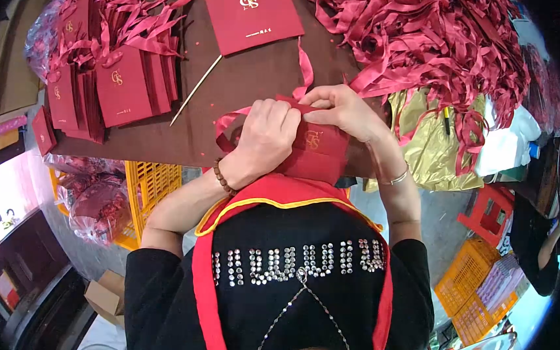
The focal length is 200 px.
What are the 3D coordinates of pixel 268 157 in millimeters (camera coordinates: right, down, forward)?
(-14, -22, 252)

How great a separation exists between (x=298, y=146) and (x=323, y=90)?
100 mm

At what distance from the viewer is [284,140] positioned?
23.7 centimetres

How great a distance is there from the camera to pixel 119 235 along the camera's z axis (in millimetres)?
616

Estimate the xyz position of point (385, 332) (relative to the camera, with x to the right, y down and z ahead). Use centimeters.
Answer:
(10.4, 14.8, 12.7)

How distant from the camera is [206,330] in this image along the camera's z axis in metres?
0.123

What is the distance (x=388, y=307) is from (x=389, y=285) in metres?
0.023

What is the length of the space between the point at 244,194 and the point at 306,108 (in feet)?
0.515

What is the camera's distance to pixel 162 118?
1.033ft

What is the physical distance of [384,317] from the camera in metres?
0.137

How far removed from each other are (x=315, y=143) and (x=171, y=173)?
756 mm

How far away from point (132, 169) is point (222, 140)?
0.424m

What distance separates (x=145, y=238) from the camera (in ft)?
0.828

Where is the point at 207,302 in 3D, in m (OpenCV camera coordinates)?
(-0.059, 0.108, 0.137)

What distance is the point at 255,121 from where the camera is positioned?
0.239 meters

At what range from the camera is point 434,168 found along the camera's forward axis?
367mm

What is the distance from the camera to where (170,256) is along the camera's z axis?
0.755 ft
